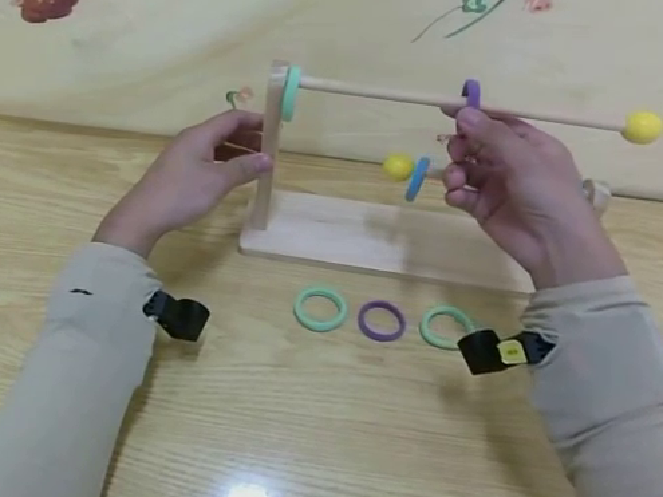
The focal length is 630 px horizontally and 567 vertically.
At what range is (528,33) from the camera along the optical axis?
1.685 ft

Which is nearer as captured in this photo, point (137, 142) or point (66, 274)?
point (66, 274)

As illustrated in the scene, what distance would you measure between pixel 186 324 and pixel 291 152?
9.90 inches

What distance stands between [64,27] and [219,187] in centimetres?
24.4

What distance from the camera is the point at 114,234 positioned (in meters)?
0.42

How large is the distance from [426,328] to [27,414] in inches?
12.18

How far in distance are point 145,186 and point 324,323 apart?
0.20 meters

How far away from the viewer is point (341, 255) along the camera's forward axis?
571 mm

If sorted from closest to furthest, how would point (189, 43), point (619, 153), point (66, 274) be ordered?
1. point (66, 274)
2. point (189, 43)
3. point (619, 153)

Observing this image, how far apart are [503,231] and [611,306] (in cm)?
8.3

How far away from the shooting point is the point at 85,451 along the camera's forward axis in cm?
38.7

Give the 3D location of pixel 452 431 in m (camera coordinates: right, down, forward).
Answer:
(0.085, 0.145, 0.506)

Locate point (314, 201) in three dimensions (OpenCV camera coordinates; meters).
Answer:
(-0.017, -0.050, 0.608)

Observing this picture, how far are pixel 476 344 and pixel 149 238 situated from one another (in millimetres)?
234

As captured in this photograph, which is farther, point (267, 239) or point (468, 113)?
point (267, 239)

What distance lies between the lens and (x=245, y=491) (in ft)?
1.50

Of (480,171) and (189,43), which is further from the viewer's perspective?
(189,43)

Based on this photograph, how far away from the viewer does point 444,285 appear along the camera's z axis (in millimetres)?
586

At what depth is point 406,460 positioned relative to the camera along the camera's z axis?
0.49 meters

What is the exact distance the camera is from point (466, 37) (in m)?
0.52

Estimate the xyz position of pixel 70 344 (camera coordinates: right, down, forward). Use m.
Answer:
(-0.160, 0.066, 0.387)

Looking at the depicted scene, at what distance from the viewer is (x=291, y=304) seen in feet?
1.78

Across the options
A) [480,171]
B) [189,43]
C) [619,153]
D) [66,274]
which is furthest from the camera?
[619,153]
